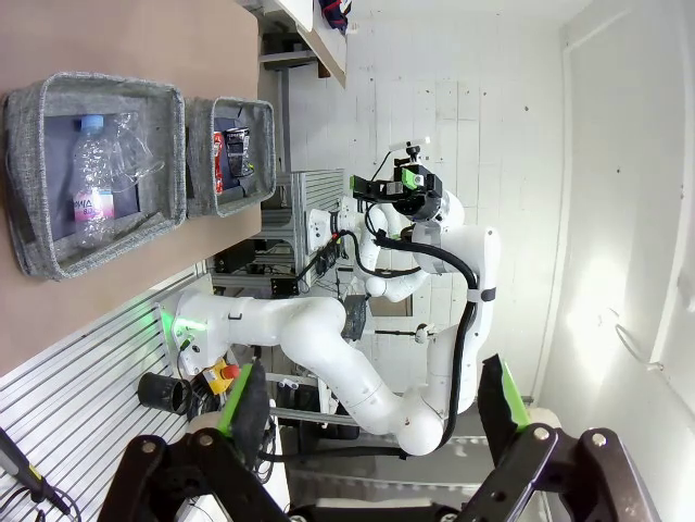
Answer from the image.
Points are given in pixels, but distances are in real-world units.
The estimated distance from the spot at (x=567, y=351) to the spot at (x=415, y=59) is 3.0 m.
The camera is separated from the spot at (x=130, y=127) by 0.5 m.
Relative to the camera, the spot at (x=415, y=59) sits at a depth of 3.2 m.
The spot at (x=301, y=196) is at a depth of 1.9 m.
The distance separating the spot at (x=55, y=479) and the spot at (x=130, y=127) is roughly 0.6 m.
